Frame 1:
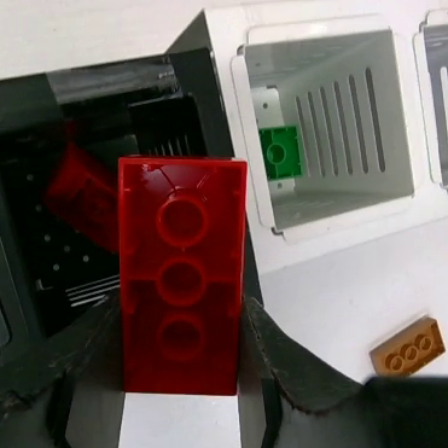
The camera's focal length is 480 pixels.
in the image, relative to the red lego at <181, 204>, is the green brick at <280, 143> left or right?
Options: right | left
right
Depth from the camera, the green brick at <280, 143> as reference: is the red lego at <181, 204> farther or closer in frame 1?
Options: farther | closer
closer
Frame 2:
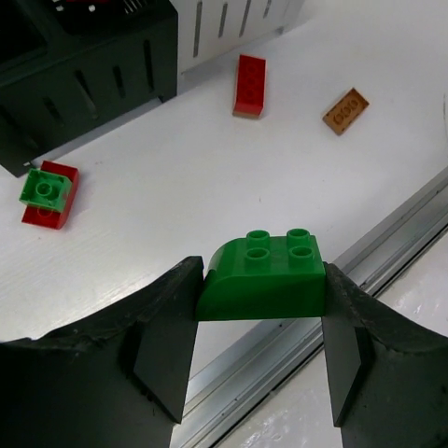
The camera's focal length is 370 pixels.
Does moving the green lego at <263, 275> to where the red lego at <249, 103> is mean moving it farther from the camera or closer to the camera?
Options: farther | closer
farther
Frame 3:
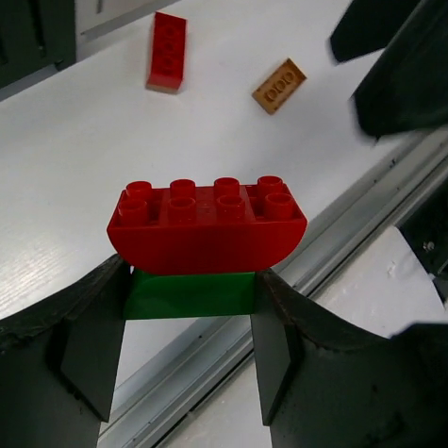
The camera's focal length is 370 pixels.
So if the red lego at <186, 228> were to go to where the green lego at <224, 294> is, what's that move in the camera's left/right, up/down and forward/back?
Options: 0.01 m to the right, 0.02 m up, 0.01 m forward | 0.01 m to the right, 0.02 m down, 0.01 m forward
0.01 m to the right, 0.02 m down, 0.01 m forward
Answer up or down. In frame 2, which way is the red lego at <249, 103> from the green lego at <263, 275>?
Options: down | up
up
